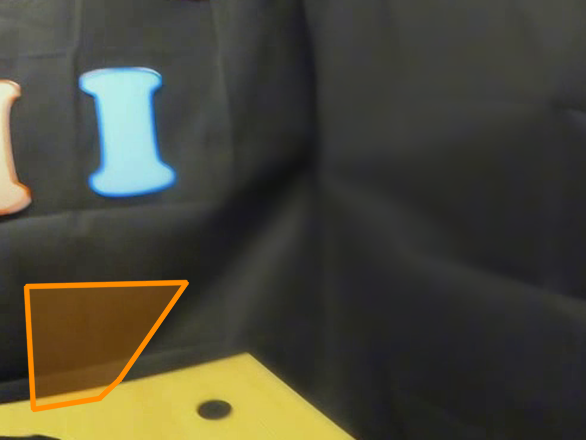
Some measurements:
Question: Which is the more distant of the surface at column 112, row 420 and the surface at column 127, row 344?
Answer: the surface at column 127, row 344

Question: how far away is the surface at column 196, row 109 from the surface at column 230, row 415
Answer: 68.4 centimetres

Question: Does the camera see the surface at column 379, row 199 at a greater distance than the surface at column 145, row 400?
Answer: yes

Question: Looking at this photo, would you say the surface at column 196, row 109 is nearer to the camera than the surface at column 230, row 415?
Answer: no

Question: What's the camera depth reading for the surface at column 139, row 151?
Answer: 73.4 centimetres

